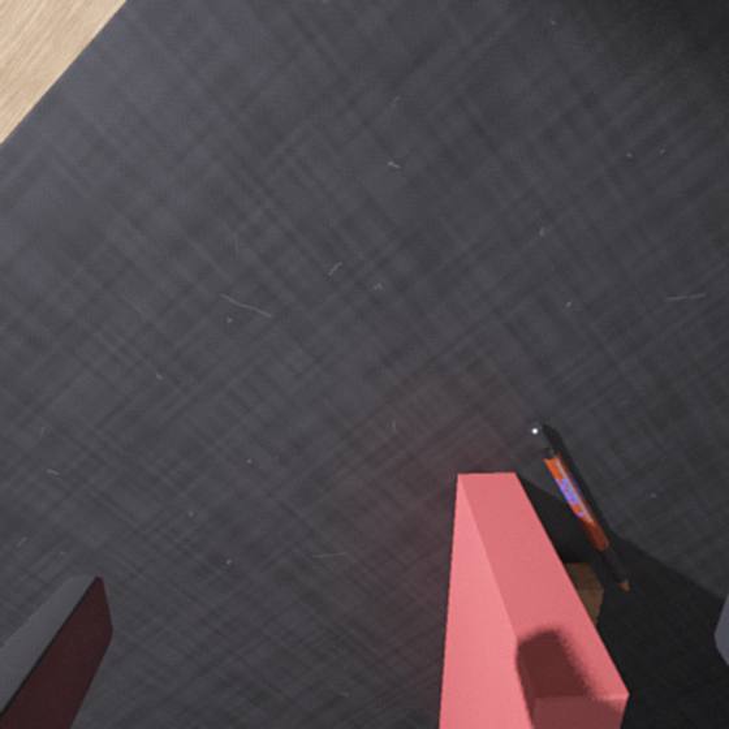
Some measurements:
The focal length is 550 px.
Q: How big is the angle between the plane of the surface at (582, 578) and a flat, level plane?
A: Roughly 90 deg.
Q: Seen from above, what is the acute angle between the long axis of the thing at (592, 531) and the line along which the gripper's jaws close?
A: Roughly 58 deg.
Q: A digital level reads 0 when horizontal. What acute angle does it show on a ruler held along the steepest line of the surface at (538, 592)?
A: Roughly 90 deg.
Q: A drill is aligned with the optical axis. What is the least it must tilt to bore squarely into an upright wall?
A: Roughly 67 deg.
